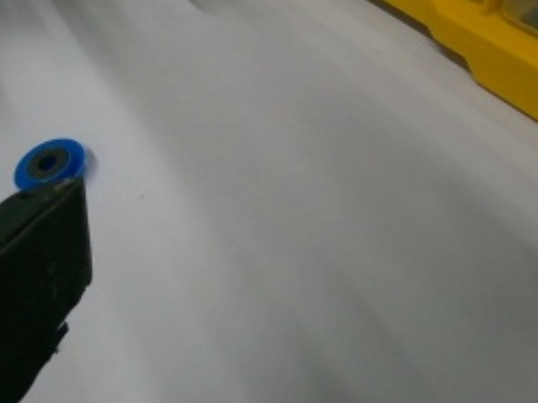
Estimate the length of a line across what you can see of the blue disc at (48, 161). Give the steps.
Actual span ≈ 2.8 cm
Edges: (16, 170), (84, 153)
Span in the image = √((84 − 16)² + (170 − 153)²) = 70 px
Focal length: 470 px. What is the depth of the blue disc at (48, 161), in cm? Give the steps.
Depth = focal length × actual span ÷ span in the image = 470 × 2.8 ÷ 70 = 18.8 cm
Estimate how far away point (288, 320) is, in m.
0.15
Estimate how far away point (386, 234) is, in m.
0.16
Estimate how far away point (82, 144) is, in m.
0.21
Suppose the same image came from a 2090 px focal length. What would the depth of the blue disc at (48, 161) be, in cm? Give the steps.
Depth = focal length × actual span ÷ span in the image = 2090 × 2.8 ÷ 70 = 83.6 cm
